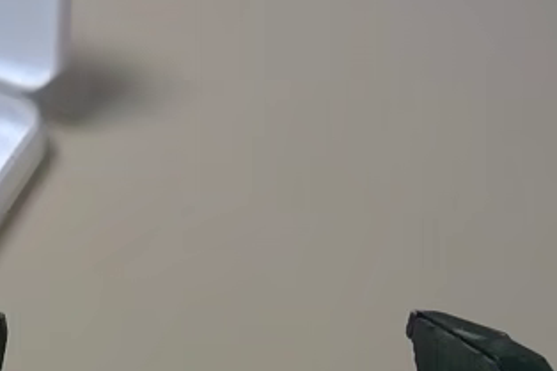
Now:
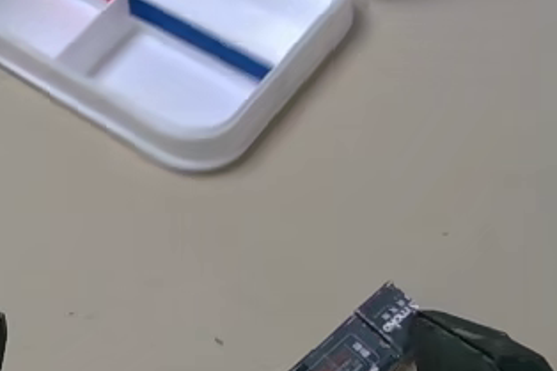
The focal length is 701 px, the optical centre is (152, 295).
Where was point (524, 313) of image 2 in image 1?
out of view
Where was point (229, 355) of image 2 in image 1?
out of view
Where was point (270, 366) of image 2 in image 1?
out of view
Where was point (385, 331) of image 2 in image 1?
out of view
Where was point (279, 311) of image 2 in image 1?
out of view
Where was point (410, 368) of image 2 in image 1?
out of view
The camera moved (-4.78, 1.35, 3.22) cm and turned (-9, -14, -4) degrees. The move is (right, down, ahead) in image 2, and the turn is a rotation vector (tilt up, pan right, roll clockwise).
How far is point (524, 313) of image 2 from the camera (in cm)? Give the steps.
Match in image 1: out of view, so can't triangulate
Depth by eye: about 17.9 cm
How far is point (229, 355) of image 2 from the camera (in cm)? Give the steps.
Match in image 1: out of view, so can't triangulate
Depth by eye: about 18.5 cm
